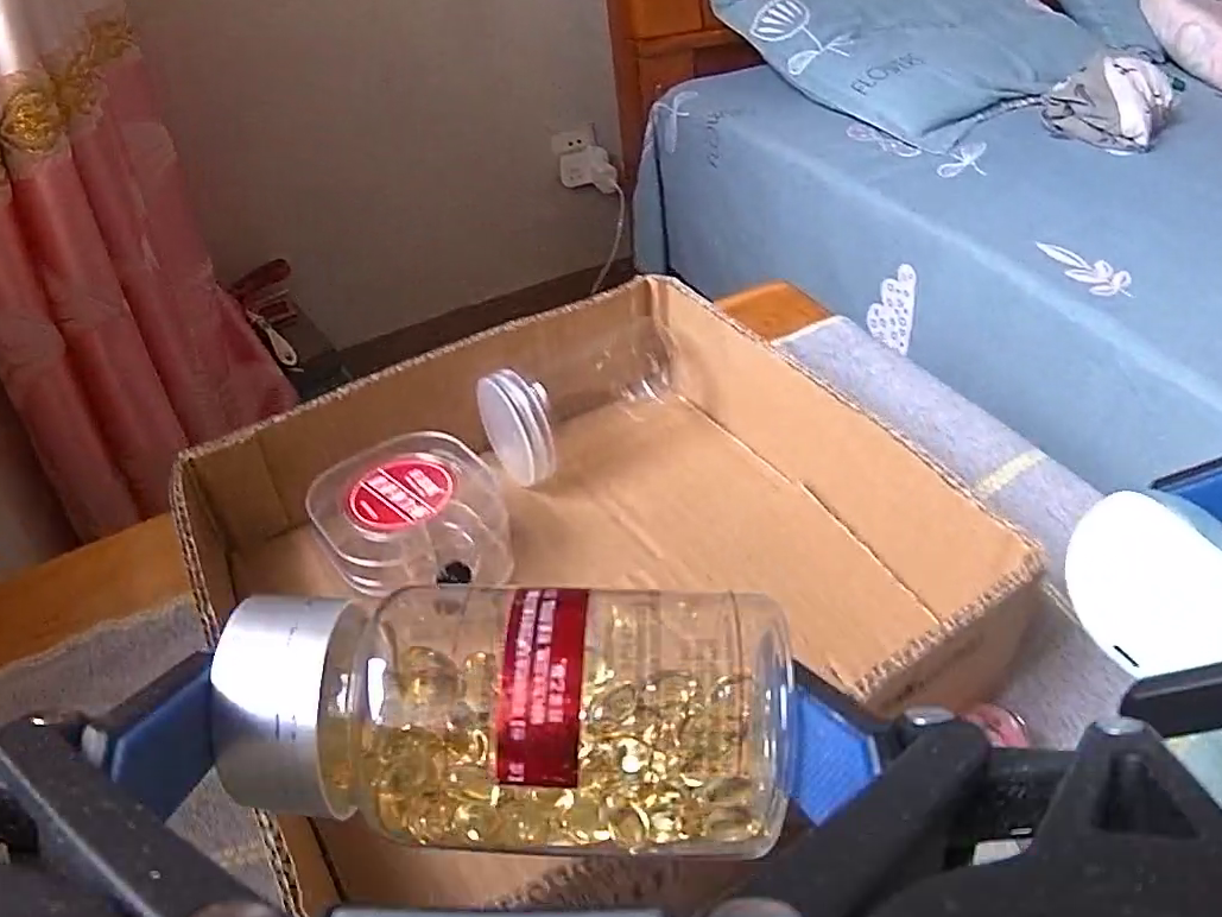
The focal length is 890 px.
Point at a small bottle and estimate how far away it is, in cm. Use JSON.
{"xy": [468, 716], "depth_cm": 12.3}
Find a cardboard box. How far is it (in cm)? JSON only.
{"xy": [758, 480], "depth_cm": 38.9}
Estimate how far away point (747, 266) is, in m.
1.168
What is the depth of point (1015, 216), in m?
0.812
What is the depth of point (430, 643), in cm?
13.1
